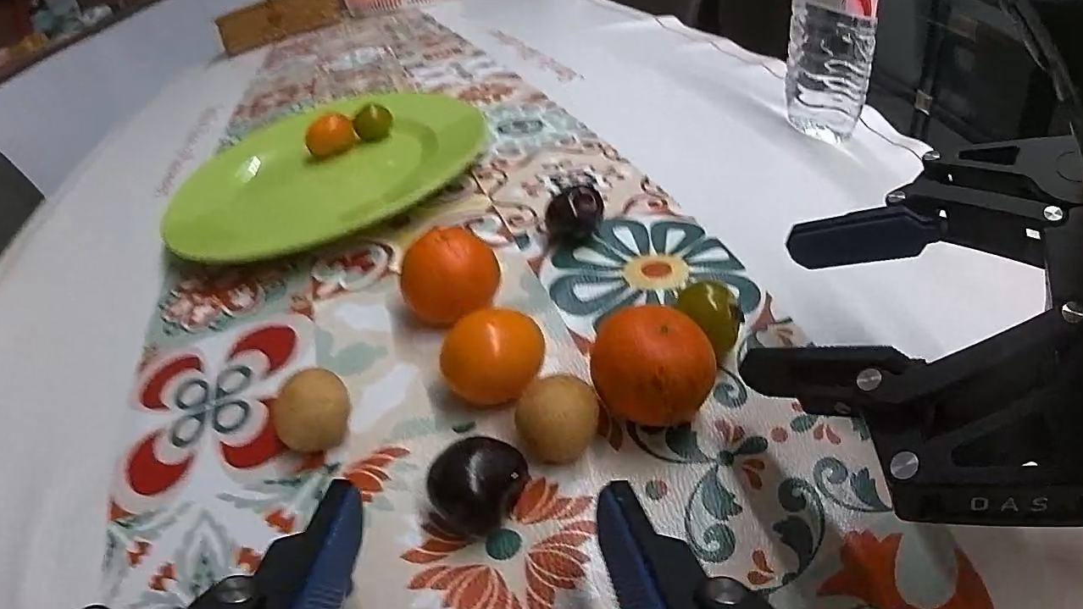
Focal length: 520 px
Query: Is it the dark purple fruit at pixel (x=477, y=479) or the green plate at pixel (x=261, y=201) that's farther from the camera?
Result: The green plate sits farther back.
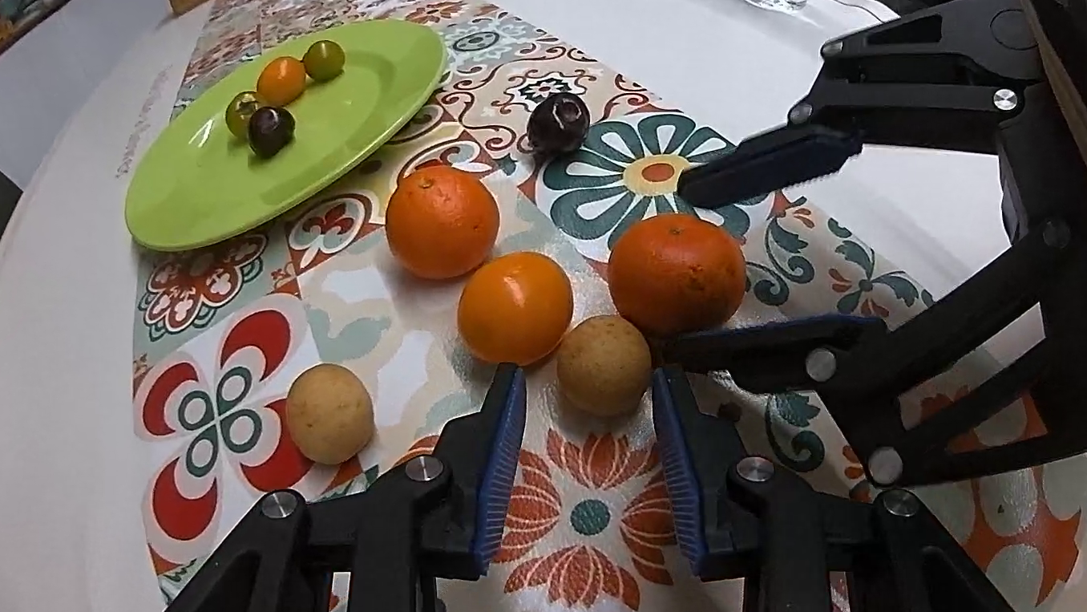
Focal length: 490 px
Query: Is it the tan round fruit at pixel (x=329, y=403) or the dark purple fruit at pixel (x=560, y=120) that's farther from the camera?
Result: The dark purple fruit sits farther back.
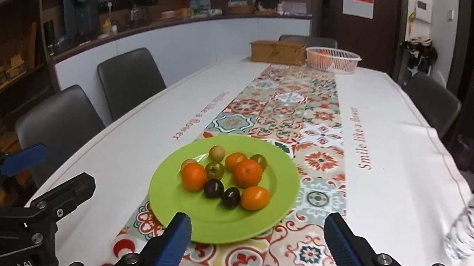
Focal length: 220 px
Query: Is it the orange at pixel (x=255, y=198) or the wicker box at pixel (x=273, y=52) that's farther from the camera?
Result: The wicker box sits farther back.
